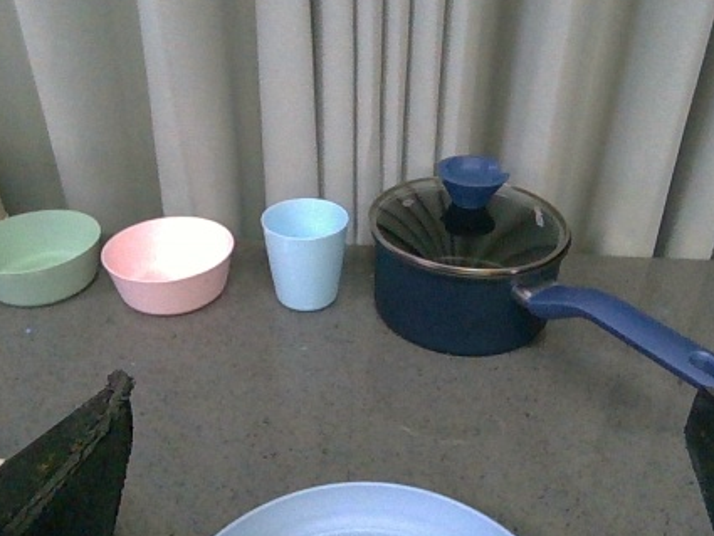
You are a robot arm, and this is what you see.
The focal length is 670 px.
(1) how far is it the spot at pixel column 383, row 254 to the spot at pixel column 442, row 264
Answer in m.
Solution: That's roughly 0.055 m.
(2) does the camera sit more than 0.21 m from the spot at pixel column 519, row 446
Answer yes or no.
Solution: yes
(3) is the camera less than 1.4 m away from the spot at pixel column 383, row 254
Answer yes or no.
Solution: yes
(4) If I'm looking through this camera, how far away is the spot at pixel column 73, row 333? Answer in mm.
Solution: About 572 mm from the camera.
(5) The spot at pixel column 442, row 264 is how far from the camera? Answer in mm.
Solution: I'd say 519 mm.
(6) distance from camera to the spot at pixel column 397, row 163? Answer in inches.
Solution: 25.9 in.
